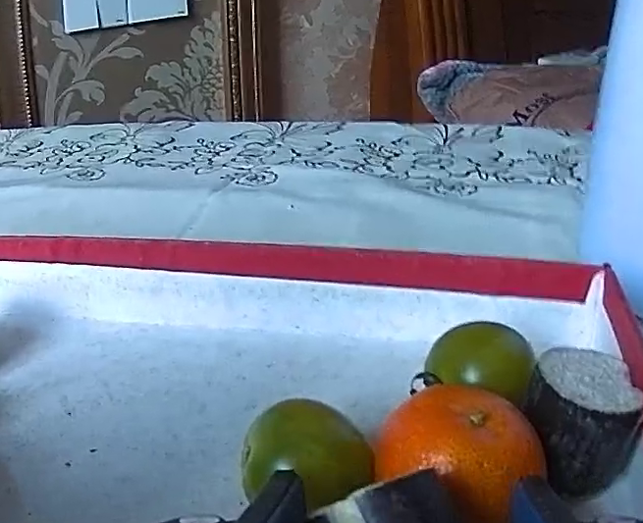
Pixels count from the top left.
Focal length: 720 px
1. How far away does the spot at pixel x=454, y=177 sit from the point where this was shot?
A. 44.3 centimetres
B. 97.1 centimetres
A. 44.3 centimetres
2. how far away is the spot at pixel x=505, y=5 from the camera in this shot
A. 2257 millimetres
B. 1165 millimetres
B. 1165 millimetres
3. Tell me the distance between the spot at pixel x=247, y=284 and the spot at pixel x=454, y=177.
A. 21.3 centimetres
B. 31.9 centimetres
A. 21.3 centimetres
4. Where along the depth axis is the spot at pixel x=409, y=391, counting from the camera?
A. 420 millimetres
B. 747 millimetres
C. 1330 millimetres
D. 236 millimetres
D. 236 millimetres
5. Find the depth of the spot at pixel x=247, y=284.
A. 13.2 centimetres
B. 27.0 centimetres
B. 27.0 centimetres
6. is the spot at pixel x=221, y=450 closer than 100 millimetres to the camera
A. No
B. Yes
A. No
